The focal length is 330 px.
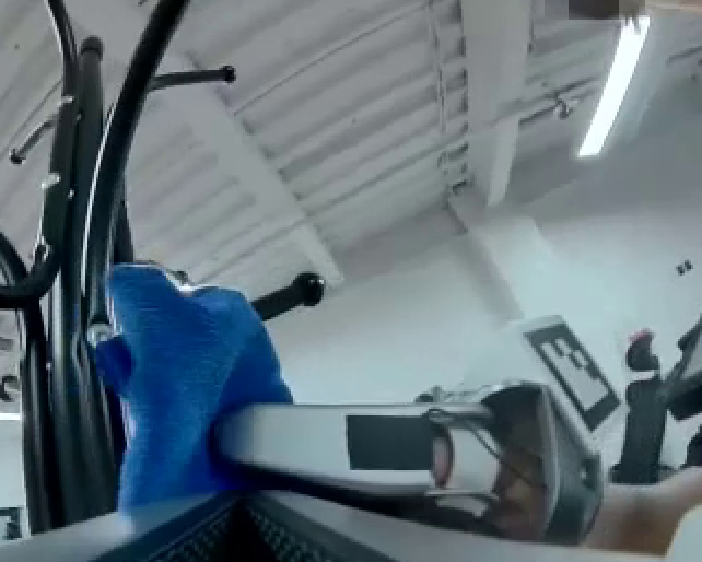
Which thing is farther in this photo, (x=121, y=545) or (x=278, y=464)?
(x=278, y=464)

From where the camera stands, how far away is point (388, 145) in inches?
97.73

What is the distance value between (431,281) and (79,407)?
3.316 meters

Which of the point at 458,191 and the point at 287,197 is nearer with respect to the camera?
the point at 287,197

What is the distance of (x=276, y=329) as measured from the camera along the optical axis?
3.406 meters

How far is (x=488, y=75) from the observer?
1995 millimetres

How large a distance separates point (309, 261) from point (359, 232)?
0.572 meters

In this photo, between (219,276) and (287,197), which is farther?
(219,276)

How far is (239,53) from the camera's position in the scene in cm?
143.2

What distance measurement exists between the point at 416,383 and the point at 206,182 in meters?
2.429

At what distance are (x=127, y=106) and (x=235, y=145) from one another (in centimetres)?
168.8

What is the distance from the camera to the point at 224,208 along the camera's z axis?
2249 millimetres

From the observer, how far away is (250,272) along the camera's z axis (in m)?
3.080

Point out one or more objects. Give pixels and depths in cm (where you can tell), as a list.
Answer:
- cloth (173, 392)
- pole (66, 326): 9.8 cm

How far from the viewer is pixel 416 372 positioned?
120.70 inches

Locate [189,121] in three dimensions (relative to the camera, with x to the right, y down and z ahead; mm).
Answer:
(-688, -767, 1342)

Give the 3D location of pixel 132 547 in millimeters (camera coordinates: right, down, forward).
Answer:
(-47, 64, 51)

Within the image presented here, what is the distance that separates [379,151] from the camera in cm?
250.2
